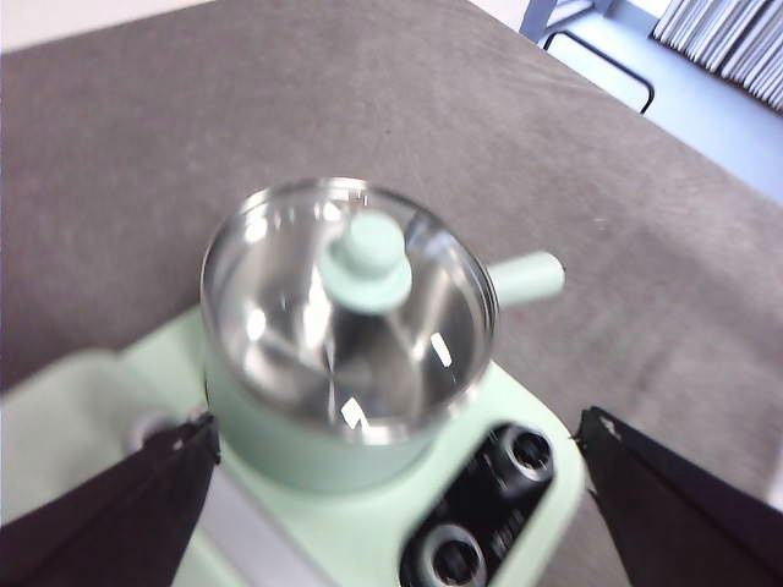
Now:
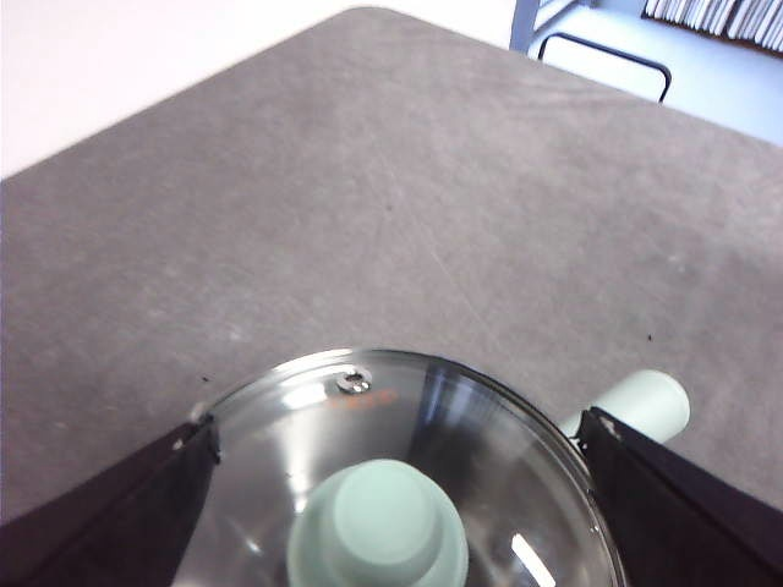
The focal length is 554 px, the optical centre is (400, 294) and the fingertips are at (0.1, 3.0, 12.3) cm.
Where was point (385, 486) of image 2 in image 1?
[379, 229]
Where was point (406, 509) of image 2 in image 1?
[388, 241]
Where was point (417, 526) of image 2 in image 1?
[392, 250]
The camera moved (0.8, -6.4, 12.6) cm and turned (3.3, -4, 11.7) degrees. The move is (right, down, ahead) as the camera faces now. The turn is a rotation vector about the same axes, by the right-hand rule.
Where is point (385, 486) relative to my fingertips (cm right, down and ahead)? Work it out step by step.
Match in image 1: (379, 229)
Lens distortion: small
Corrected for the turn = (379, 229) rotated by (-3.3, 4, -11.7) degrees = (408, 263)
Disparity in y = 263 - 486 = -223 px
Pixels from centre = 263 - 294 = -31 px
Depth = (focal length * move down - pixels from centre * move ahead) / disparity = (554 * (-6.4) - (-31) * 12.6) / (-223) = (-3545.6 - (-390.6)) / (-223) = -3155 / (-223) = 14.1 cm
Right of the camera = (x - centre x) * depth / focal length = (385 - 400) * 14.1 / 554 = -0.4 cm
Down from the camera = (y - centre y) * depth / focal length = (486 - 294) * 14.1 / 554 = 4.9 cm
Offset = (right, down, depth) - fingertips = (-0.4, 4.9, 14.1) - (0.1, 3.0, 12.3) = (-0.5, 1.9, 1.8) cm
Between the fingers? no
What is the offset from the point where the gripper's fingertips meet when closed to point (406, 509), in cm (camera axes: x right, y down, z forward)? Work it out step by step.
Match in image 1: (388, 241)
Lens distortion: small
Corrected for the turn = (388, 241) rotated by (-3.3, 4, -11.7) degrees = (419, 272)
Disparity in y = 272 - 509 = -237 px
Pixels from centre = 272 - 294 = -22 px
Depth = (focal length * move down - pixels from centre * move ahead) / disparity = (554 * (-6.4) - (-22) * 12.6) / (-237) = (-3545.6 - (-277.2)) / (-237) = -3268.4 / (-237) = 13.8 cm
Right of the camera = (x - centre x) * depth / focal length = (406 - 400) * 13.8 / 554 = 0.1 cm
Down from the camera = (y - centre y) * depth / focal length = (509 - 294) * 13.8 / 554 = 5.4 cm
Offset = (right, down, depth) - fingertips = (0.1, 5.4, 13.8) - (0.1, 3.0, 12.3) = (0.0, 2.4, 1.5) cm
Between the fingers? no
